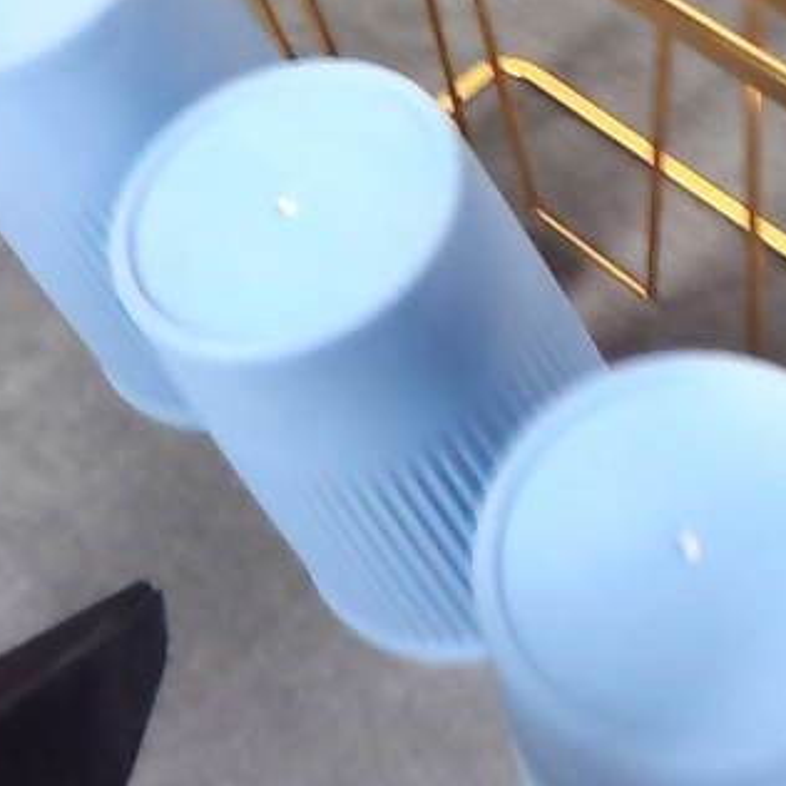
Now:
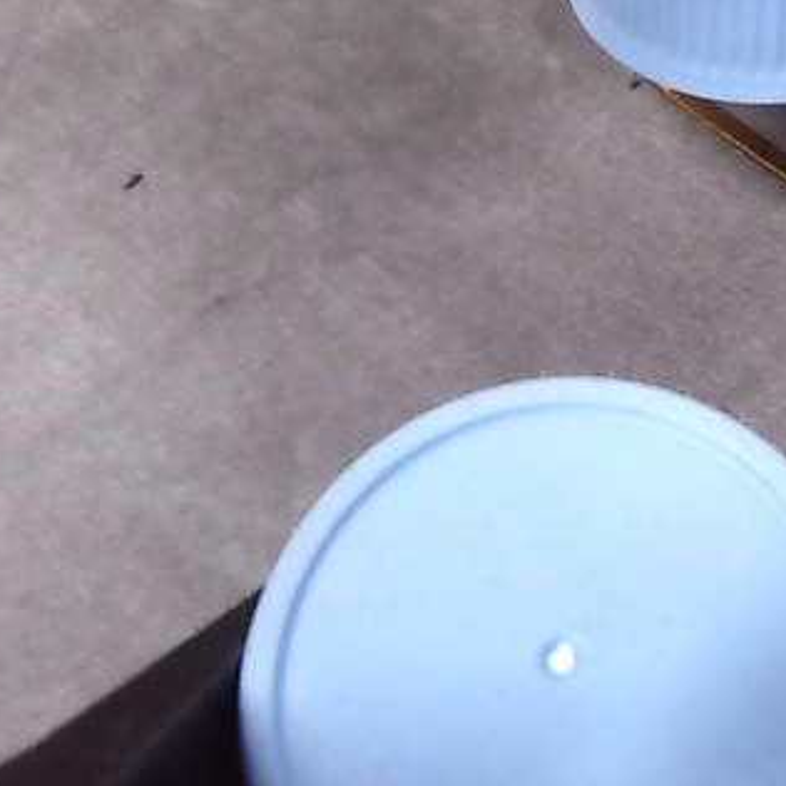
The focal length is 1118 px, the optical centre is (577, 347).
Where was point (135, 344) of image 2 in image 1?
out of view
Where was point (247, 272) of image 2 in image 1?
out of view
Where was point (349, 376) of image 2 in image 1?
out of view
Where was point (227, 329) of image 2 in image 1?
out of view
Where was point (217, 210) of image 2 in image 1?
out of view
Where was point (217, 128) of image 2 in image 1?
out of view
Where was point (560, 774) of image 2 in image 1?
out of view
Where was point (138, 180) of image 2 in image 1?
out of view
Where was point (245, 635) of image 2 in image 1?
on the gripper
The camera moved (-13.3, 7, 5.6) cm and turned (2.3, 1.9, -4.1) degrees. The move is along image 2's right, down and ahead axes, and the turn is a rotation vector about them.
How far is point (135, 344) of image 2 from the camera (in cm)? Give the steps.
In image 1: out of view, so can't triangulate
Estimated depth ~ 24.7 cm
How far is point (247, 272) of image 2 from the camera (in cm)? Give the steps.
In image 1: out of view, so can't triangulate
Estimated depth ~ 25.4 cm
